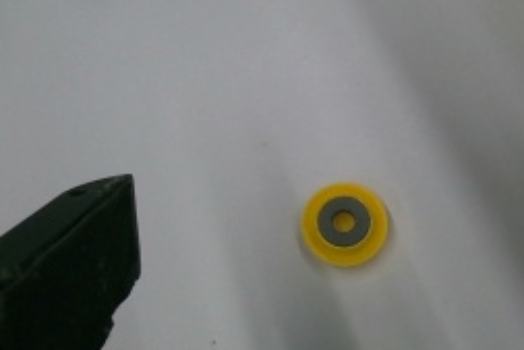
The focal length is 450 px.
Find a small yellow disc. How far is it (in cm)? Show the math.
Location: (344, 220)
Opposite edges: (302, 213), (385, 234)
Size in the image = √((385 - 302)² + (234 - 213)²) = 86 px
Physical size ≈ 2.9 cm
Depth = focal length · physical size / size in the image = 450 · 2.9 / 86 = 15.2 cm
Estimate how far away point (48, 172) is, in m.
0.178
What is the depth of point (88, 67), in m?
0.200
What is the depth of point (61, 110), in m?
0.191
